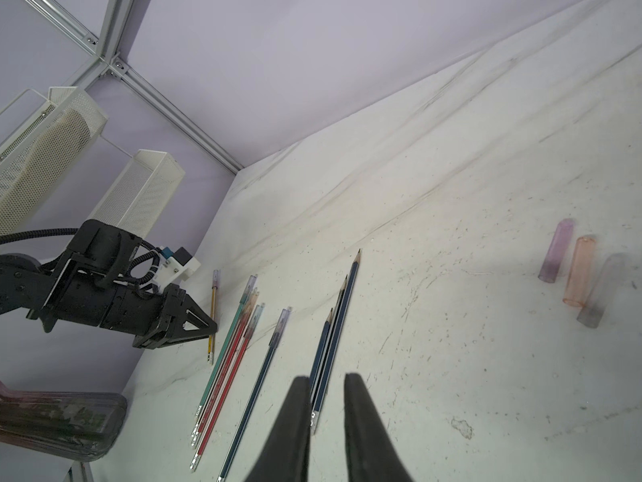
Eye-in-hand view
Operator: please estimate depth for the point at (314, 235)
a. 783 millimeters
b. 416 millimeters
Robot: b
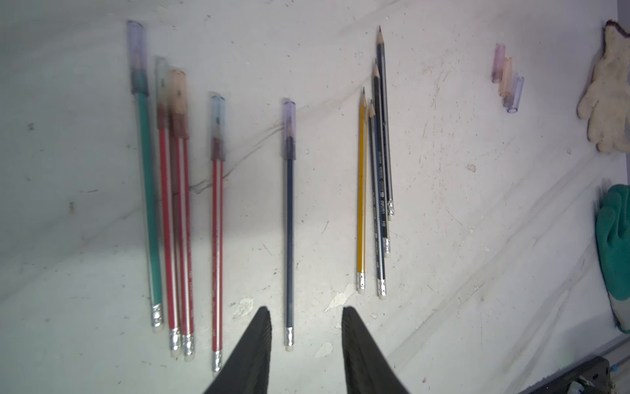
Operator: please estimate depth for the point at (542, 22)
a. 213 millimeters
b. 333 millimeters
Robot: b
